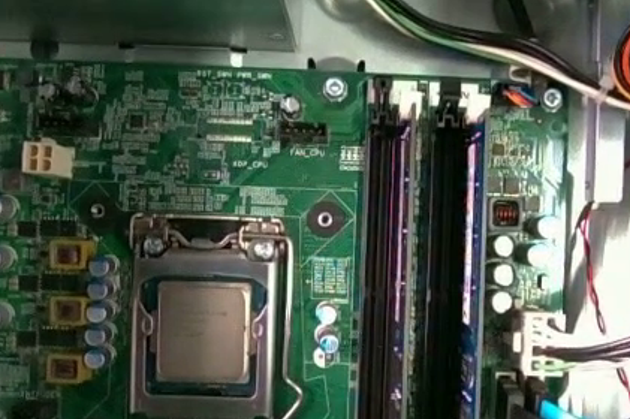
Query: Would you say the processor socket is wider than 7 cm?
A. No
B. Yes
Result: A.
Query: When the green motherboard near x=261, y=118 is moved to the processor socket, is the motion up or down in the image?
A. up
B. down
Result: B.
